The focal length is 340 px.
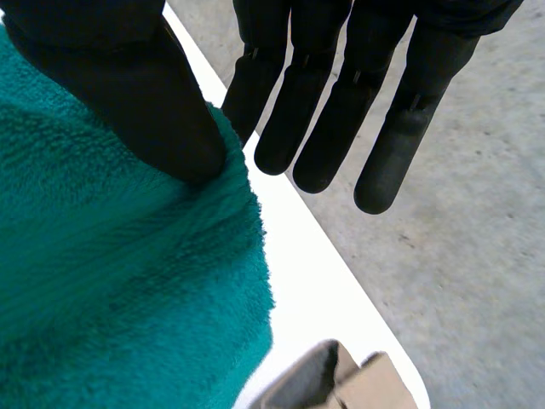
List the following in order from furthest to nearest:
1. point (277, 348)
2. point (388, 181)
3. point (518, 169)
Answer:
point (518, 169)
point (277, 348)
point (388, 181)

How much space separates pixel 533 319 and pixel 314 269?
0.324 metres

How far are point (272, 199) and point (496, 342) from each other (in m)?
0.405

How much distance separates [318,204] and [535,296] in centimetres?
34.2

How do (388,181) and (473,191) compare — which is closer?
(388,181)

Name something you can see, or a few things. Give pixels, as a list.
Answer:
- beige cloth (341, 380)

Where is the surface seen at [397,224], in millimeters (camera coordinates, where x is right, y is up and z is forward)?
(206, -37, 539)

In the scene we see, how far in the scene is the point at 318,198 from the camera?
59.0 centimetres

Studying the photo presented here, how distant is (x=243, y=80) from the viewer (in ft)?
0.418

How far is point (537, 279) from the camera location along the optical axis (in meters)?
0.467

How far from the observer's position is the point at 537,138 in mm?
434

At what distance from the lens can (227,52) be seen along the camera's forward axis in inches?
24.21

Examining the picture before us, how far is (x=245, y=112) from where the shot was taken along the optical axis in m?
0.129

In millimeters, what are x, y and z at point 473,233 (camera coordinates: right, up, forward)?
(301, -48, 493)

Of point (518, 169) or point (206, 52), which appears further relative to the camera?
point (206, 52)

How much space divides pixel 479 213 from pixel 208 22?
56.2cm

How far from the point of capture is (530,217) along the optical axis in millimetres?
457

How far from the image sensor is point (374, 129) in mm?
527
